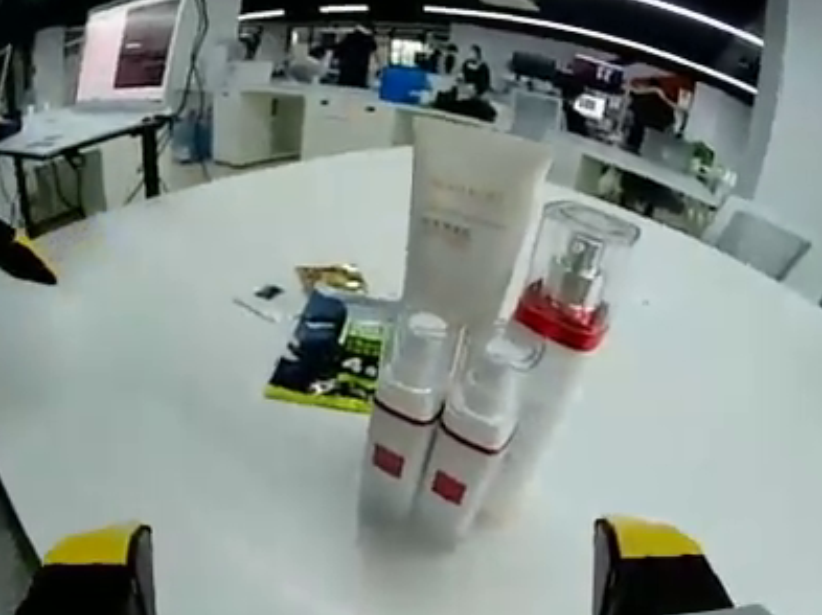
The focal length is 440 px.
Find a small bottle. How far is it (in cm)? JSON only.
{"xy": [423, 344], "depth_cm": 16.4}
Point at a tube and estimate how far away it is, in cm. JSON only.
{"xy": [477, 176], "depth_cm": 17.2}
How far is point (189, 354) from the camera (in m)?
0.323
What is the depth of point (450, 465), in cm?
17.7
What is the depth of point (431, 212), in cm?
18.7
